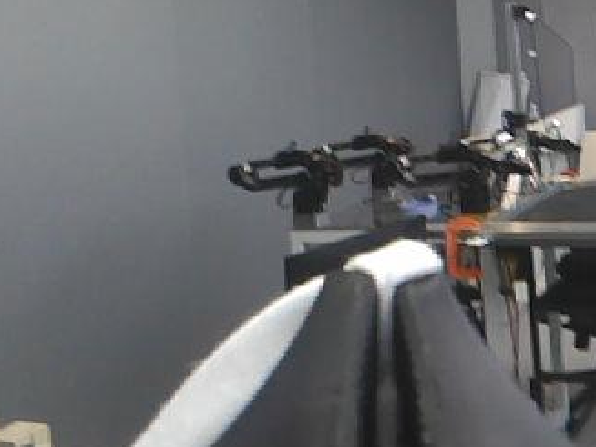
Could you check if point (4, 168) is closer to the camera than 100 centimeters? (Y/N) N.
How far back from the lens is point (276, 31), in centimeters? 345.5 centimeters.
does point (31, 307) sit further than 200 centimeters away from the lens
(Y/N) Y.
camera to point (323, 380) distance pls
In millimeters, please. 92 millimeters.
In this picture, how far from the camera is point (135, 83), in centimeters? 280.9 centimeters.
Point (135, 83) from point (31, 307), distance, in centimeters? 73.3 centimeters.
